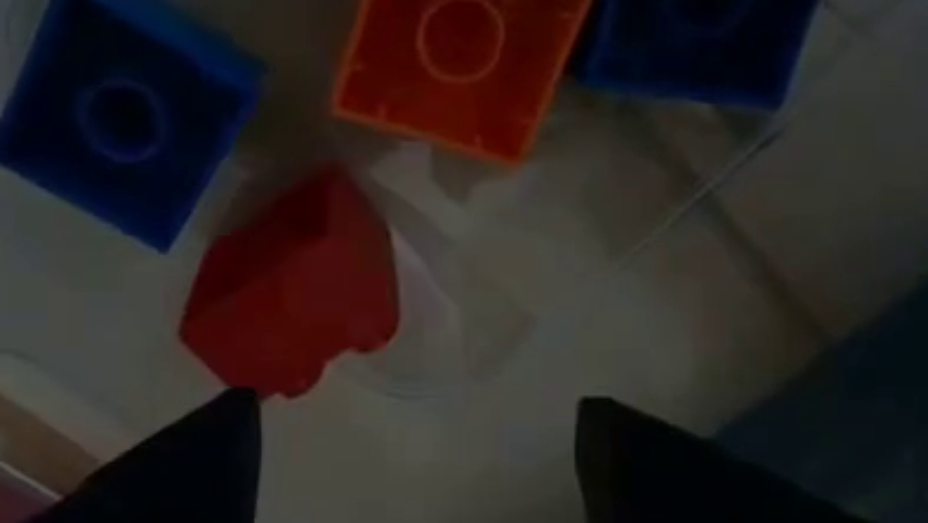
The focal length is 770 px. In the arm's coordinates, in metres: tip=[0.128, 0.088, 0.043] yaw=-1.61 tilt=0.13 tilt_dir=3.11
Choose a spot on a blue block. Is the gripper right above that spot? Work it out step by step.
Blue block: pixel (123, 102)
Where the gripper would land: (408, 266)
Offset right in the image ≈ -0.047 m
Offset up in the image ≈ 0.037 m
Image right, in the arm's axes = (cos(yaw), sin(yaw)) = (cos(-1.61), sin(-1.61)) = (-0.039, -0.999)
Image up, in the arm's axes = (-sin(yaw), cos(yaw)) = (0.999, -0.039)
Move = offset right × image right + offset up × image up = -0.047 × (-0.039, -0.999) + 0.037 × (0.999, -0.039) = (0.039, 0.046) m
Goal = tip + move = (0.128, 0.088) + (0.039, 0.046) = (0.167, 0.134) m
Length of the move = √(0.039² + 0.046²) = 0.060 m
Lined up (within 0.02 m)? 0.060 ≥ 0.02, so no
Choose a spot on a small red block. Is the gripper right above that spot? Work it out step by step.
Small red block: pixel (290, 288)
Where the gripper would land: (408, 266)
Offset right in the image ≈ -0.020 m
Offset up in the image ≈ 0.010 m (measured parallel to the ground, though from here the point appears below the landing spot)
Image right, in the arm's axes = (cos(yaw), sin(yaw)) = (cos(-1.61), sin(-1.61)) = (-0.039, -0.999)
Image up, in the arm's axes = (-sin(yaw), cos(yaw)) = (0.999, -0.039)
Move = offset right × image right + offset up × image up = -0.020 × (-0.039, -0.999) + 0.010 × (0.999, -0.039) = (0.011, 0.020) m
Goal = tip + move = (0.128, 0.088) + (0.011, 0.020) = (0.139, 0.108) m
Length of the move = √(0.011² + 0.020²) = 0.023 m
Lined up (within 0.02 m)? 0.023 ≥ 0.02, so no
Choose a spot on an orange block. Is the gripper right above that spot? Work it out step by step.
Orange block: pixel (469, 24)
Where the gripper would land: (408, 266)
Offset right in the image ≈ 0.006 m
Offset up in the image ≈ 0.048 m
Image right, in the arm's axes = (cos(yaw), sin(yaw)) = (cos(-1.61), sin(-1.61)) = (-0.039, -0.999)
Image up, in the arm's axes = (-sin(yaw), cos(yaw)) = (0.999, -0.039)
Move = offset right × image right + offset up × image up = 0.006 × (-0.039, -0.999) + 0.048 × (0.999, -0.039) = (0.048, -0.008) m
Goal = tip + move = (0.128, 0.088) + (0.048, -0.008) = (0.176, 0.080) m
Length of the move = √(0.048² + (-0.008)²) = 0.049 m
Lined up (within 0.02 m)? 0.049 ≥ 0.02, so no
